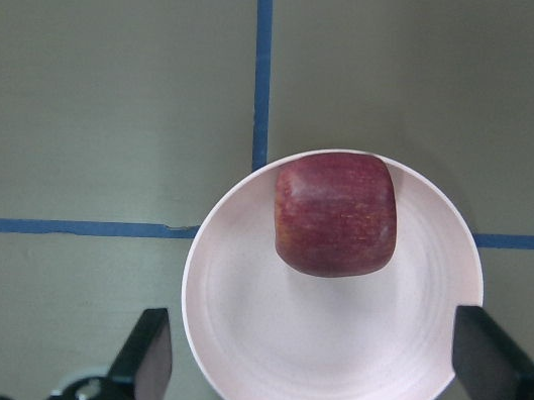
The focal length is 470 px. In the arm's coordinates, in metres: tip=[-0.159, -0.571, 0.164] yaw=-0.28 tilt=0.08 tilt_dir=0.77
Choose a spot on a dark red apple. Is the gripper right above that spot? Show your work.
Dark red apple: pixel (336, 212)
Where the gripper would land: (294, 255)
Error right in the image ~ 0.022 m
Error up in the image ~ 0.025 m
Image right, in the arm's axes = (cos(yaw), sin(yaw)) = (cos(-0.28), sin(-0.28)) = (0.961, -0.276)
Image up, in the arm's axes = (-sin(yaw), cos(yaw)) = (0.276, 0.961)
Move = error right * image right + error up * image up = 0.022 * (0.961, -0.276) + 0.025 * (0.276, 0.961) = (0.028, 0.018) m
Target = tip + move = (-0.159, -0.571) + (0.028, 0.018) = (-0.131, -0.553) m
Distance to move = sqrt(0.028**2 + 0.018**2) = 0.033 m
Lined up (within 0.02 m)? 0.033 >= 0.02, so no
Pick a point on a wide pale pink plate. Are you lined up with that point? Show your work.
Wide pale pink plate: pixel (330, 351)
Where the gripper would land: (294, 255)
Error right in the image ~ 0.028 m
Error up in the image ~ -0.086 m
Image right, in the arm's axes = (cos(yaw), sin(yaw)) = (cos(-0.28), sin(-0.28)) = (0.961, -0.276)
Image up, in the arm's axes = (-sin(yaw), cos(yaw)) = (0.276, 0.961)
Move = error right * image right + error up * image up = 0.028 * (0.961, -0.276) + (-0.086) * (0.276, 0.961) = (0.003, -0.090) m
Target = tip + move = (-0.159, -0.571) + (0.003, -0.090) = (-0.156, -0.661) m
Distance to move = sqrt(0.003**2 + (-0.090)**2) = 0.090 m
Lined up (within 0.02 m)? 0.090 >= 0.02, so no
